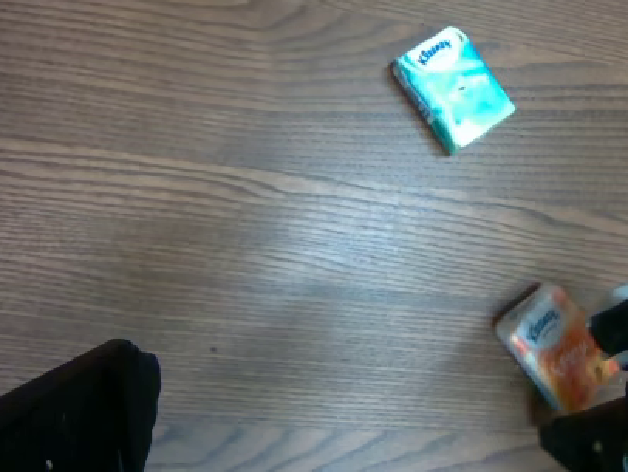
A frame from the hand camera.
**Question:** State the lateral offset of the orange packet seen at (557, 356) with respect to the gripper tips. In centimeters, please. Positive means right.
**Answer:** 11.1

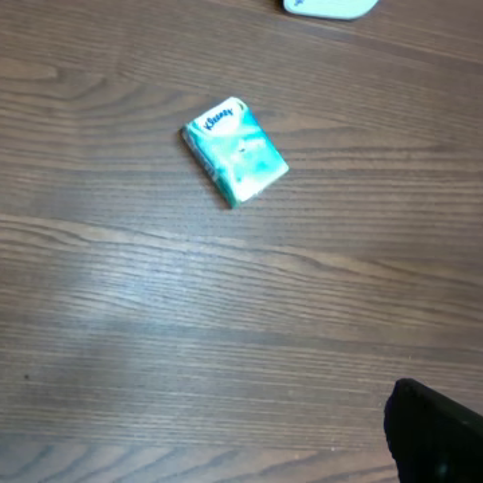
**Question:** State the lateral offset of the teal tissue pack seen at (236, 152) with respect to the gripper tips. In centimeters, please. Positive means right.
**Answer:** 4.5

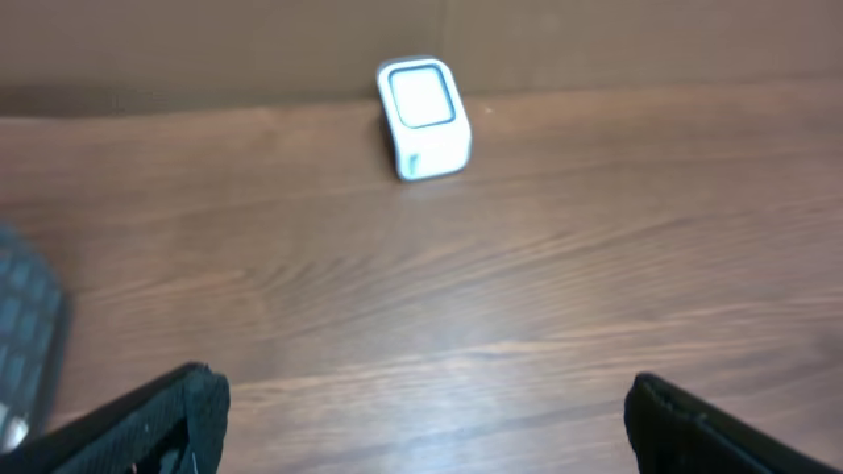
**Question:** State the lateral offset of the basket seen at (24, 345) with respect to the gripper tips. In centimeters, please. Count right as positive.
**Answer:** -30.3

